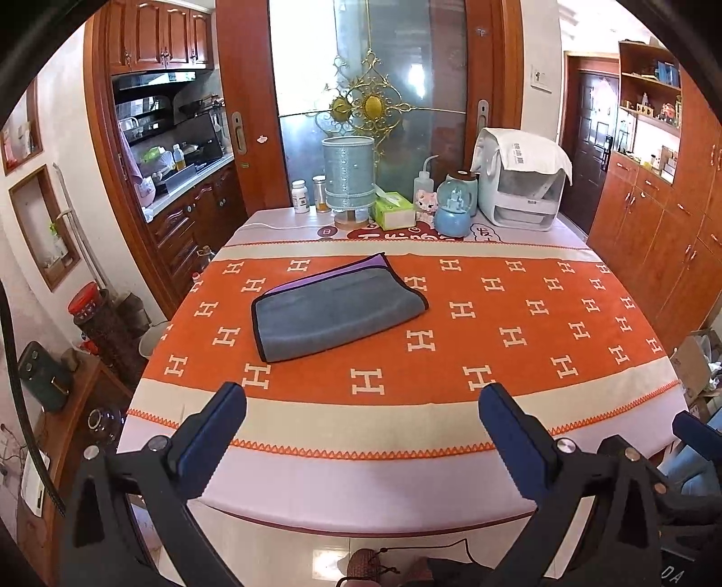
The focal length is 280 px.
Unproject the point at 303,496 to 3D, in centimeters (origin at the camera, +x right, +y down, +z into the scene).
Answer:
(-6.9, 23.4, 27.8)

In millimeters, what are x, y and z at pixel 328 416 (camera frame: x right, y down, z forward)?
(-42, 152, 362)

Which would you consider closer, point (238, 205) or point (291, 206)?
point (291, 206)

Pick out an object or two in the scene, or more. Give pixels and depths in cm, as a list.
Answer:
- white appliance (519,181): 65.4 cm
- green tissue box (393,210): 70.9 cm
- grey towel (336,309): 49.6 cm
- orange H-patterned tablecloth (497,325): 46.7 cm
- silver-blue lamp (349,176): 64.7 cm
- blue snow globe (452,208): 66.7 cm

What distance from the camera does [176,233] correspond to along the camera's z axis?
1.366m

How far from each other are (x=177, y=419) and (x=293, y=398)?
8.00 inches

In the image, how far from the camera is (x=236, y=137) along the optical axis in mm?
778

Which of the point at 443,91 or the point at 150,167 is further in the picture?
the point at 150,167

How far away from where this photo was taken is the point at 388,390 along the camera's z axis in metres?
0.388

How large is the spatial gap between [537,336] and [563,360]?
72 mm

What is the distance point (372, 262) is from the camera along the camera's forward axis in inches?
23.84

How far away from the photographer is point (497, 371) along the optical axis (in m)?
0.397

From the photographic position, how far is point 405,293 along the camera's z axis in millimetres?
510

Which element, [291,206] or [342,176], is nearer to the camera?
[342,176]

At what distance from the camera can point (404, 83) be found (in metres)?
0.647

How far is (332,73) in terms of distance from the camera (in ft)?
2.095

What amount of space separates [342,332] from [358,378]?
0.084m

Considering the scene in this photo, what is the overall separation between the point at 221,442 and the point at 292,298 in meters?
0.459
